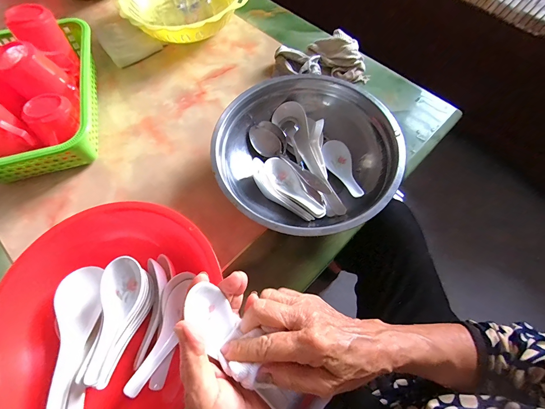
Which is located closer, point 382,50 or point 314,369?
point 314,369

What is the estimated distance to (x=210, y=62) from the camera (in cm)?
55.9

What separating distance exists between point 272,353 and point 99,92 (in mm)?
557

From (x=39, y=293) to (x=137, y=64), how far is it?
452 mm

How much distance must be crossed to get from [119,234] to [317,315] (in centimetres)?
27.1

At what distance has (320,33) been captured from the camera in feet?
1.93

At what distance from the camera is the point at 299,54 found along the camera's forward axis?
0.52 metres

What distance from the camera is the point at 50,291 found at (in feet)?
1.10

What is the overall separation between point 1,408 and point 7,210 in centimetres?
29.8

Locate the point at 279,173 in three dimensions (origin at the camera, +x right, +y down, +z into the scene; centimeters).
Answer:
(1.1, -4.8, 43.5)

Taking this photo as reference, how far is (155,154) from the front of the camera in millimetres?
476

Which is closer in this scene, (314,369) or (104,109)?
(314,369)

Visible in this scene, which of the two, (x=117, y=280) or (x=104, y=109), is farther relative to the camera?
(x=104, y=109)

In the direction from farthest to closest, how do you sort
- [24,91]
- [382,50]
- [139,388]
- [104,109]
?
[382,50], [104,109], [24,91], [139,388]

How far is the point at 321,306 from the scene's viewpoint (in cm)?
25.6

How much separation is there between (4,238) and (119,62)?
0.37 meters

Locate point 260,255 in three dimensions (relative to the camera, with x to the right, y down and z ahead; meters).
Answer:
(-0.017, 0.073, 0.402)

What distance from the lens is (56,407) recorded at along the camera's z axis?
268 mm

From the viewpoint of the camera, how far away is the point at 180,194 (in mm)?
443

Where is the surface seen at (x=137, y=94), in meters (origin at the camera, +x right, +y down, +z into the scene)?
(-0.255, -0.208, 0.531)

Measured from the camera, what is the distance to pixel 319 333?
0.22 metres

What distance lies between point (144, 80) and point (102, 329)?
451 millimetres

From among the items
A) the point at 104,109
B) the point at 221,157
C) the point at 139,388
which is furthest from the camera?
the point at 104,109
